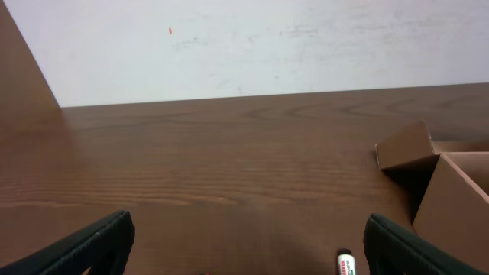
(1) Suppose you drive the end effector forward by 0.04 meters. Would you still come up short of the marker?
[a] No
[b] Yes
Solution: b
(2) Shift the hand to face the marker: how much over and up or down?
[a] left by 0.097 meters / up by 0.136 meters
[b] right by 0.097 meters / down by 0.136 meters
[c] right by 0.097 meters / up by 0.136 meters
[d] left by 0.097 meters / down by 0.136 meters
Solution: b
